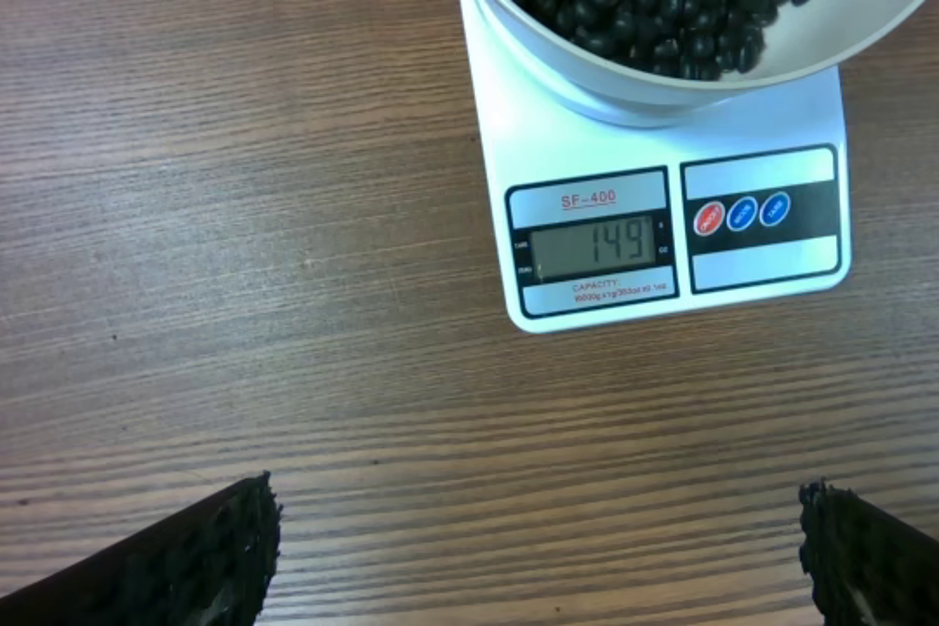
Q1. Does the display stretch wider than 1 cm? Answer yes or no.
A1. yes

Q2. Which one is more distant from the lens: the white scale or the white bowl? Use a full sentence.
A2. Of the white scale and the white bowl, the more distant from the viewpoint is the white scale.

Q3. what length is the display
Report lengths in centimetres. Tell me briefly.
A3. The longest side of the display is approximately 5.1 cm.

